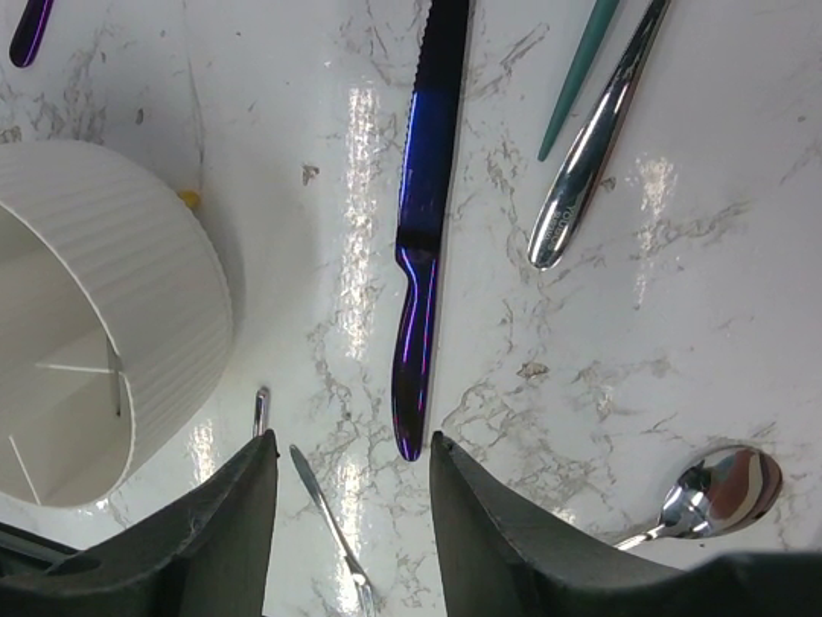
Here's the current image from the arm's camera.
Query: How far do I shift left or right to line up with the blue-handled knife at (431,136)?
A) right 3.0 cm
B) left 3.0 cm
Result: A
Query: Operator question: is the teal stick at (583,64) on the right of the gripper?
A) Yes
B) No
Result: A
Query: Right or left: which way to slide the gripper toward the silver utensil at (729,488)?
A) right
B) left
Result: A
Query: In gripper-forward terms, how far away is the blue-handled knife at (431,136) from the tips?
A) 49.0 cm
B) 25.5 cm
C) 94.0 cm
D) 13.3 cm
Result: D
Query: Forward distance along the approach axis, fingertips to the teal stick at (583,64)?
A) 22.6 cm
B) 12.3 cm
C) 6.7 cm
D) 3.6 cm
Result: B
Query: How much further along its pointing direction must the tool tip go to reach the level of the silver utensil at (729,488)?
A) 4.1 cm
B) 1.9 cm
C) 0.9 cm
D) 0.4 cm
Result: A
